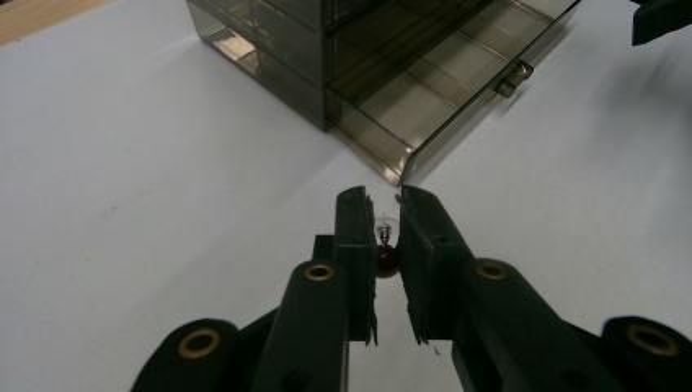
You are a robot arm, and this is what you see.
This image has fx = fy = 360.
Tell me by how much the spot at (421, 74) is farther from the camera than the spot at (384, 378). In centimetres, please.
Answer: About 10.1 cm.
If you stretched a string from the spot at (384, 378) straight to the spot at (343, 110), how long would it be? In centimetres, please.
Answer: About 14.0 cm.
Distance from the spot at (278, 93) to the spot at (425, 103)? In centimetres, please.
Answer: About 9.9 cm.
